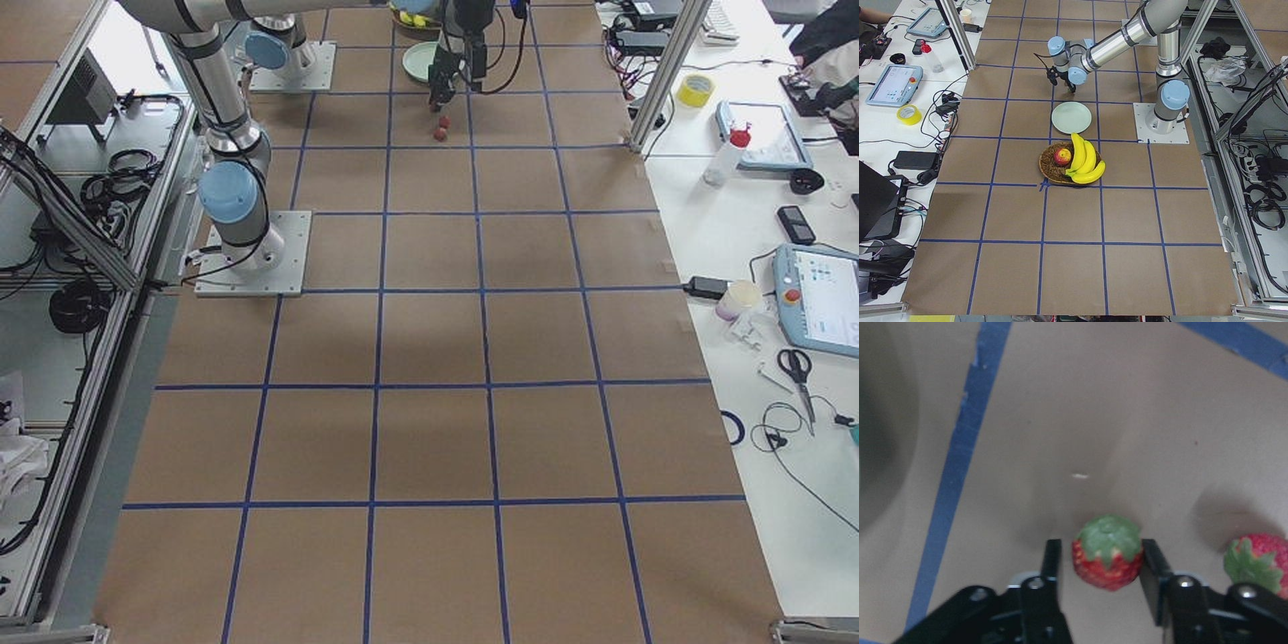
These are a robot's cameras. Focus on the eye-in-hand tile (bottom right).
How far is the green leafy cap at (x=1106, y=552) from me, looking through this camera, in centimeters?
12.5

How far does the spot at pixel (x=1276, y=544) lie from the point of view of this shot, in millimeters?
136

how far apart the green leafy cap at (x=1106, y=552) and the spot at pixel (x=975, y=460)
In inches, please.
2.6

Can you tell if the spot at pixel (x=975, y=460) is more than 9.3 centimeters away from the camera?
Yes.

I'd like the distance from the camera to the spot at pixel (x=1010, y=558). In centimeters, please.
16.0

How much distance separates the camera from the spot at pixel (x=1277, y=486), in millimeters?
139

